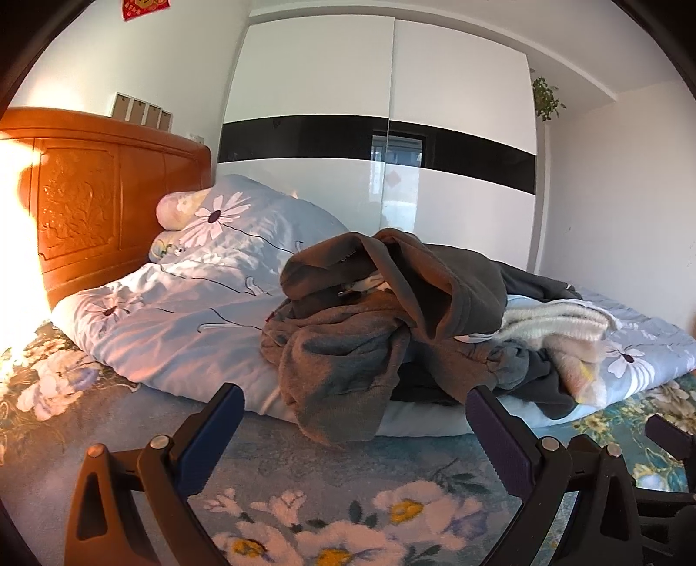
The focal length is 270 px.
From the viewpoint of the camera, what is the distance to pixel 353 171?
4.592 feet

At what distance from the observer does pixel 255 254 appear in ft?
2.155

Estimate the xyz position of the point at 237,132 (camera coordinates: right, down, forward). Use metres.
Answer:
(-0.727, -1.121, 1.331)

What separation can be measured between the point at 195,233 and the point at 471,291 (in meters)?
0.783

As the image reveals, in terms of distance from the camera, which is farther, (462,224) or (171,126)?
(462,224)

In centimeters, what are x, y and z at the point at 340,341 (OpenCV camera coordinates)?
(-1.0, 3.1, 24.9)

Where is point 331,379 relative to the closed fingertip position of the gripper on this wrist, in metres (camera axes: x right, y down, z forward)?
(-0.016, 0.026, 0.094)

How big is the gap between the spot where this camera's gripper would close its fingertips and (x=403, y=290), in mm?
99

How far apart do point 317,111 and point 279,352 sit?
1.585m

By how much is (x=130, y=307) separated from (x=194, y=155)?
3.506 feet

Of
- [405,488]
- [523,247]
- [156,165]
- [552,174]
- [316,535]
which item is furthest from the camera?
[552,174]

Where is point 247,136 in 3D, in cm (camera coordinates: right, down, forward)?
(-65.1, -107.4, 134.0)

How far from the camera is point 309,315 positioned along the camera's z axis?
0.331 m

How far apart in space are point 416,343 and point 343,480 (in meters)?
0.150

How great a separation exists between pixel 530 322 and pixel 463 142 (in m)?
1.538

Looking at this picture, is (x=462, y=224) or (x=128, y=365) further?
(x=462, y=224)

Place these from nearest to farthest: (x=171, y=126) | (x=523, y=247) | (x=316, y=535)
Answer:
(x=316, y=535) < (x=171, y=126) < (x=523, y=247)

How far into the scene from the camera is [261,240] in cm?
69.0

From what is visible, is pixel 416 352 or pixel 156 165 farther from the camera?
pixel 156 165

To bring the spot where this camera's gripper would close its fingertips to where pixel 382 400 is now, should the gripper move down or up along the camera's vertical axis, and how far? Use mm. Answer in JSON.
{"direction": "down", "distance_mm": 47}

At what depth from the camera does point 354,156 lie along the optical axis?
136.9 centimetres

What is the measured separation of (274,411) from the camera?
26.2cm

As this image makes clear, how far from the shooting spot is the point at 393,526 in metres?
0.160

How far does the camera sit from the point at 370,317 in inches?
10.48

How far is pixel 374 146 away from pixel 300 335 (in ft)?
4.772

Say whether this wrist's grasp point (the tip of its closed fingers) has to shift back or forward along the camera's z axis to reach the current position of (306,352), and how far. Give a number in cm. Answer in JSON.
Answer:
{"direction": "forward", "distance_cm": 11.2}

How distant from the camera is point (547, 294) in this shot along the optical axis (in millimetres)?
310
